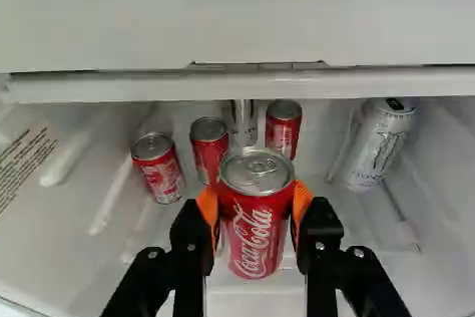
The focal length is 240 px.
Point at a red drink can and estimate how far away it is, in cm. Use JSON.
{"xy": [256, 187], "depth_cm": 16.4}
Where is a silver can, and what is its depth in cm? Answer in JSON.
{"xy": [387, 119], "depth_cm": 29.9}
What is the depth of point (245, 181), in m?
0.168
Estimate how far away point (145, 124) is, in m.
0.363
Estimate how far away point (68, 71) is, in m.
0.148
